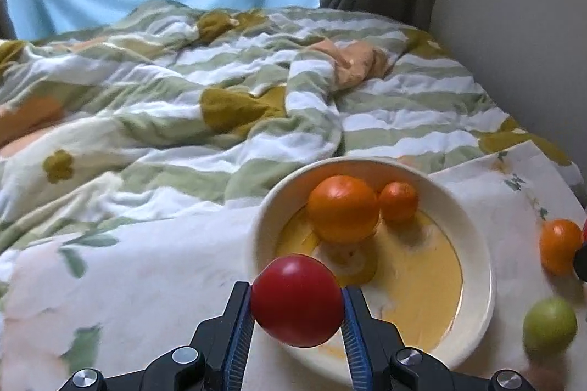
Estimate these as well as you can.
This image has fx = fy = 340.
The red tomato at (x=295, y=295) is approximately 3.2 centimeters in width.
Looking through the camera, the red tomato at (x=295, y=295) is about 10.3 centimeters away.
